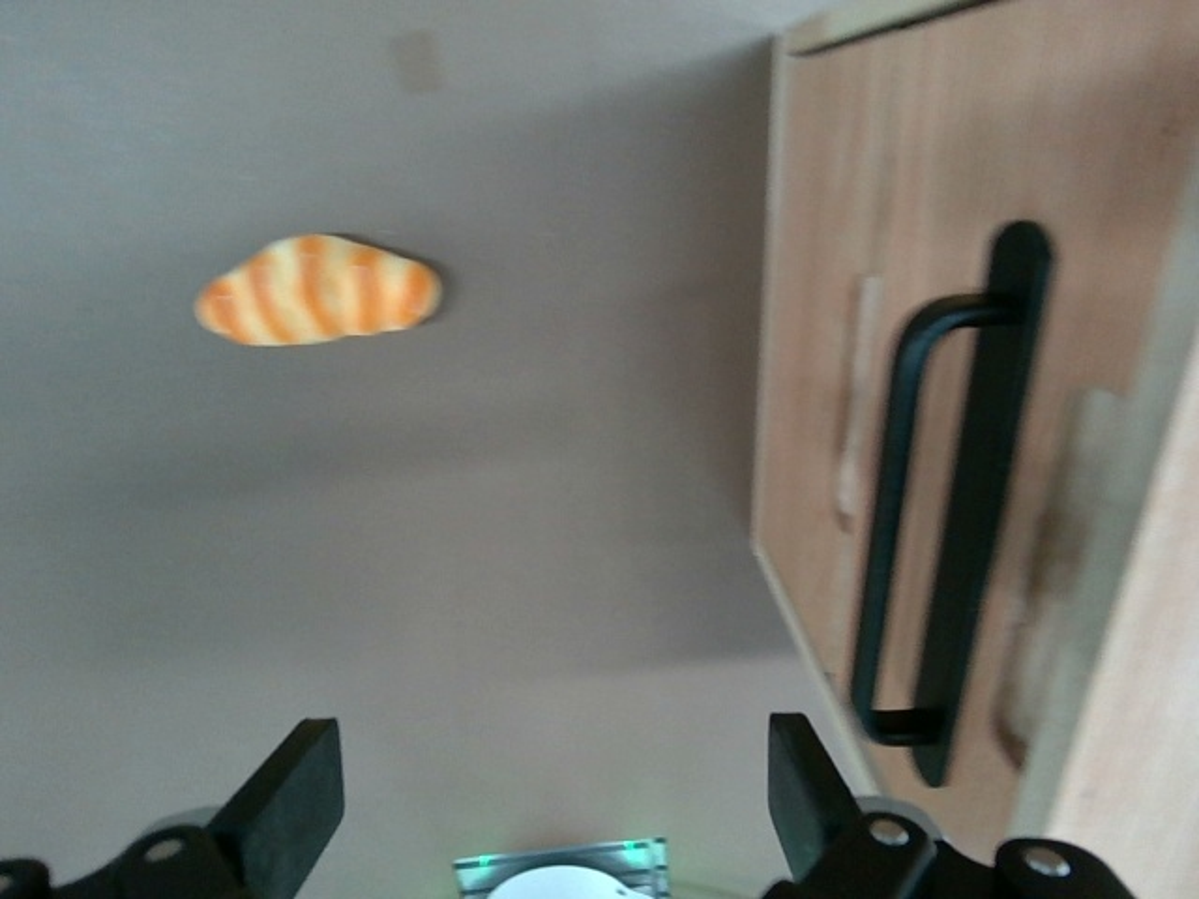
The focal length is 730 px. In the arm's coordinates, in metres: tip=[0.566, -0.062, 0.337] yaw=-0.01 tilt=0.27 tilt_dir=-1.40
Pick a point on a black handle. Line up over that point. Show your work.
Black handle: pixel (1005, 313)
Going straight down, the gripper lands at: (555, 322)
Gap right in the image ~ 0.128 m
Gap up in the image ~ 0.067 m
Image right, in the arm's axes = (cos(yaw), sin(yaw)) = (cos(-0.01), sin(-0.01)) = (1.000, -0.010)
Image up, in the arm's axes = (-sin(yaw), cos(yaw)) = (0.010, 1.000)
Move = gap right * image right + gap up * image up = 0.128 * (1.000, -0.010) + 0.067 * (0.010, 1.000) = (0.129, 0.066) m
Target = tip + move = (0.566, -0.062) + (0.129, 0.066) = (0.695, 0.004) m
Distance to move = sqrt(0.129**2 + 0.066**2) = 0.145 m
Lined up to begin with (within 0.02 m)? 0.145 >= 0.02, so no
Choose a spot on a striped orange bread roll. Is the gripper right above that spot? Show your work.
Striped orange bread roll: pixel (313, 289)
Going straight down, the gripper lands at: (555, 322)
Gap right in the image ~ -0.137 m
Gap up in the image ~ 0.032 m
Image right, in the arm's axes = (cos(yaw), sin(yaw)) = (cos(-0.01), sin(-0.01)) = (1.000, -0.010)
Image up, in the arm's axes = (-sin(yaw), cos(yaw)) = (0.010, 1.000)
Move = gap right * image right + gap up * image up = -0.137 * (1.000, -0.010) + 0.032 * (0.010, 1.000) = (-0.137, 0.033) m
Target = tip + move = (0.566, -0.062) + (-0.137, 0.033) = (0.429, -0.029) m
Distance to move = sqrt((-0.137)**2 + 0.033**2) = 0.141 m
Lined up (within 0.02 m)? 0.141 >= 0.02, so no
